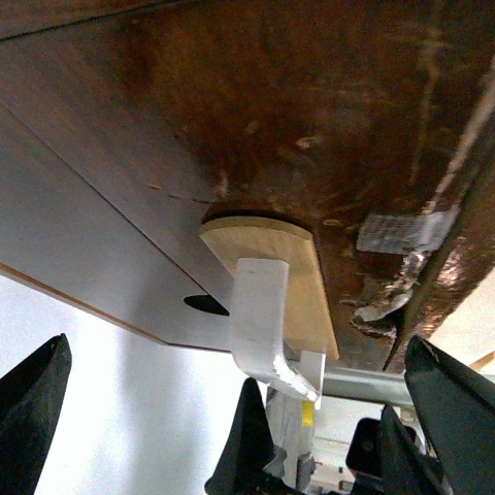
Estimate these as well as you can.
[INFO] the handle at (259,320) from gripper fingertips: 1.0 cm
